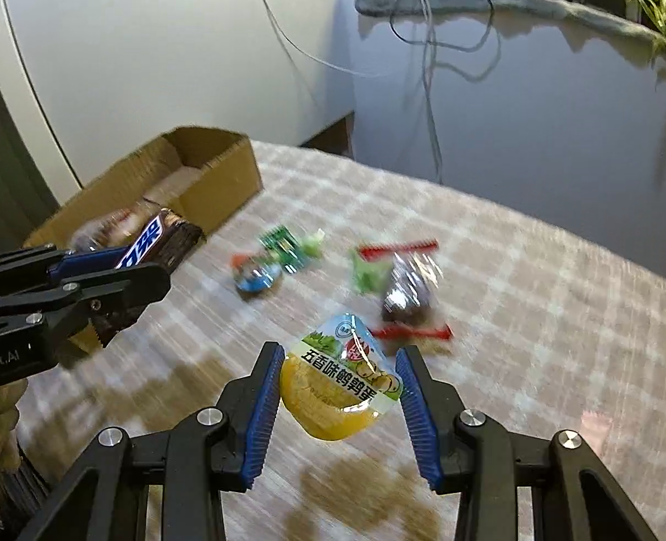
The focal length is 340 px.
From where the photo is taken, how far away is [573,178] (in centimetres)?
52.8

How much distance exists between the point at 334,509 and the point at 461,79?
69.9 cm

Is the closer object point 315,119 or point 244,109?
point 244,109

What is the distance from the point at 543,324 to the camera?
0.20 m

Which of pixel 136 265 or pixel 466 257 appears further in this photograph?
pixel 466 257

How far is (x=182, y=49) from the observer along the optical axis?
1.264ft

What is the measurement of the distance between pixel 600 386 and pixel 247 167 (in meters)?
0.36

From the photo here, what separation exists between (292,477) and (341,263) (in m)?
0.16

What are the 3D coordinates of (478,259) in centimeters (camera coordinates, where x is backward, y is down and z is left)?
(-24.9, -0.9, -11.4)

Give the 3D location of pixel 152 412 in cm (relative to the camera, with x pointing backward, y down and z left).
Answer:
(-19.6, 9.9, 12.5)

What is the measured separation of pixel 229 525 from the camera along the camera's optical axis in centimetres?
14.3

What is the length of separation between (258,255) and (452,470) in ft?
0.73

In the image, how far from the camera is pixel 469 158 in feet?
2.20

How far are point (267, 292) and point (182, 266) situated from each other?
0.10 m

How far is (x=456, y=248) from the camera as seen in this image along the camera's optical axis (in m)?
0.26

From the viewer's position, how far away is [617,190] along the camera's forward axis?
46.9 centimetres

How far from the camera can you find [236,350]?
226 millimetres

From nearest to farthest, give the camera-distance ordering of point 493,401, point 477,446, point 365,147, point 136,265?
point 477,446, point 136,265, point 493,401, point 365,147

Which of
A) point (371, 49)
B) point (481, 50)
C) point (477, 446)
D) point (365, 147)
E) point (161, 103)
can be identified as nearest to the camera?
point (477, 446)

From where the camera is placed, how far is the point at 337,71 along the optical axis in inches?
26.30

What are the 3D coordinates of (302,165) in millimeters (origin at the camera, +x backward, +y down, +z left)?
(-370, -120, 34)

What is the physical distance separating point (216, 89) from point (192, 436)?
545 millimetres

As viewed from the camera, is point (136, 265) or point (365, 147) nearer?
point (136, 265)
